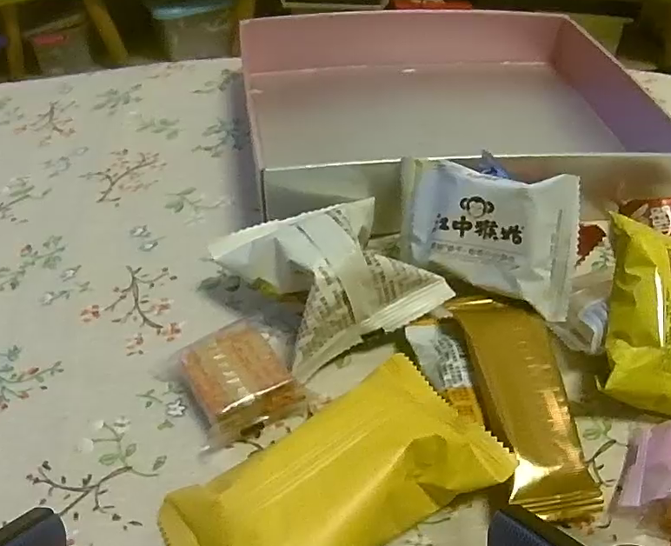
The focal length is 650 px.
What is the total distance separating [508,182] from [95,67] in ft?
3.69

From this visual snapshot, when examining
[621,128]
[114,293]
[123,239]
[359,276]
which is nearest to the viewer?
[359,276]

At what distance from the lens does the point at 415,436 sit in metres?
0.21

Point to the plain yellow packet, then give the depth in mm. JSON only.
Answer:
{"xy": [333, 494], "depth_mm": 196}

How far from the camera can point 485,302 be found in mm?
278

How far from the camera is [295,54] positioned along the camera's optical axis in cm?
45.7

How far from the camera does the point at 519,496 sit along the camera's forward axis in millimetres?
212

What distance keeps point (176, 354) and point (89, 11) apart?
3.361ft

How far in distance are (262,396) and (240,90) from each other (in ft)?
0.92

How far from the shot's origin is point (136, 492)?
0.23m

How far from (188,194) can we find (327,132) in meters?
0.10

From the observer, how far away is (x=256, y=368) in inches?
10.02

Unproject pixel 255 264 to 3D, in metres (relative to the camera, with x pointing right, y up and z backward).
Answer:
(-0.034, 0.004, -0.276)

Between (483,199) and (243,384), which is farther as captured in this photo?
(483,199)

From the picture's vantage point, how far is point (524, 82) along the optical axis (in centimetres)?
46.8

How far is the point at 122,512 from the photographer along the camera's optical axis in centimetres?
22.8

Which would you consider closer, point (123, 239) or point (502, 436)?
point (502, 436)

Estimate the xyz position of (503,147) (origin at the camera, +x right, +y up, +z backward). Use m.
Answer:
(0.107, 0.081, -0.401)

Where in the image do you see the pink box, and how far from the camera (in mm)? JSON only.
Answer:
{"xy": [461, 105], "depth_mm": 436}
